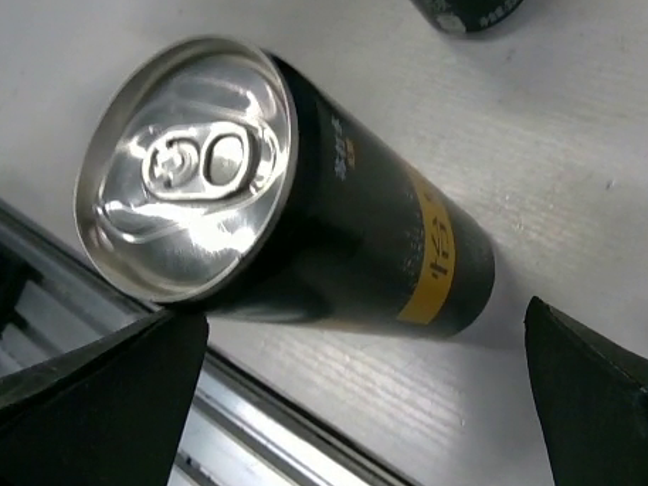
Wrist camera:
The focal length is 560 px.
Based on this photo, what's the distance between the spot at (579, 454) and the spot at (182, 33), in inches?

13.4 inches

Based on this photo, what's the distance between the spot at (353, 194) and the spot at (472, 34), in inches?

6.7 inches

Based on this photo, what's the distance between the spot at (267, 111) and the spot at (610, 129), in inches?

6.3 inches

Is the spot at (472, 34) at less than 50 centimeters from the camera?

yes

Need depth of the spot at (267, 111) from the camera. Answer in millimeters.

104 millimeters

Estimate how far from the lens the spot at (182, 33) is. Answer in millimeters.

361 millimeters

